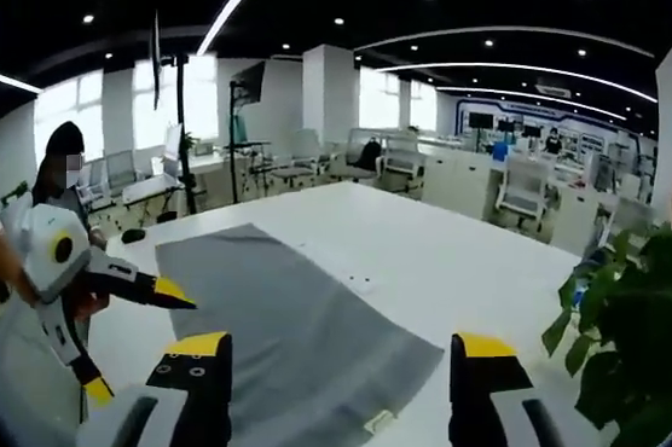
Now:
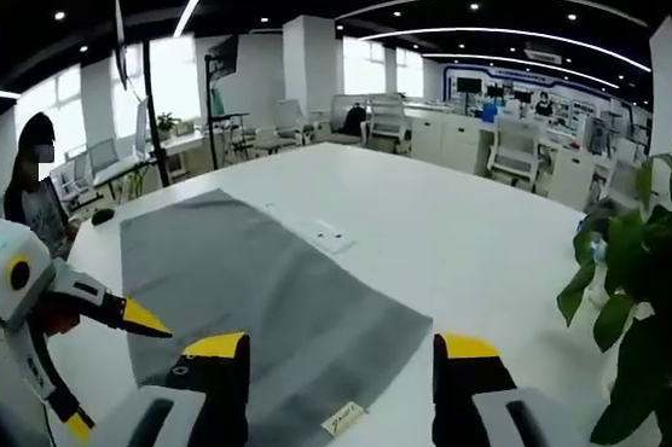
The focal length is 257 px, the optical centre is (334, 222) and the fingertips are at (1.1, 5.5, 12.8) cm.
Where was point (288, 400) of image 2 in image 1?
[338, 407]
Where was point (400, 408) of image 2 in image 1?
[421, 414]
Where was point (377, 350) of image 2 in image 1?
[402, 372]
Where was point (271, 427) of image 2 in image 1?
[325, 428]
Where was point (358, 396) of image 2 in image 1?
[389, 406]
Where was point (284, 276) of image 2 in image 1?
[326, 313]
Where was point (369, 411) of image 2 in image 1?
[398, 417]
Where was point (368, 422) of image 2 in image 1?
[398, 425]
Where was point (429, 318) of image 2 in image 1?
[441, 349]
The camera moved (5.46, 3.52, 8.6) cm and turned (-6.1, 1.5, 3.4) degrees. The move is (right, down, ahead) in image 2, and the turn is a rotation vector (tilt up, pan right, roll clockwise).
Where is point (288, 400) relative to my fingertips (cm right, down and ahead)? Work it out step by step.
Same point in image 1: (338, 407)
Lens distortion: too large to triangulate
Depth ~ 20.5 cm
Right of the camera ~ -4.5 cm
Down from the camera ~ 17.5 cm
From the fingertips = (right, down, depth) - fingertips = (-4.5, 17.5, 20.5) - (1.1, 5.5, 12.8) = (-5.6, 12.0, 7.7) cm
If I closed now, would that point be between the fingertips? no
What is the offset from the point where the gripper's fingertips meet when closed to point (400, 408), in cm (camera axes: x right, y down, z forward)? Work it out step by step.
Same point in image 1: (421, 414)
Lens distortion: too large to triangulate
Depth ~ 19.1 cm
Right of the camera ~ 6.3 cm
Down from the camera ~ 17.8 cm
From the fingertips = (right, down, depth) - fingertips = (6.3, 17.8, 19.1) - (1.1, 5.5, 12.8) = (5.2, 12.3, 6.3) cm
If I closed now, would that point be between the fingertips? no
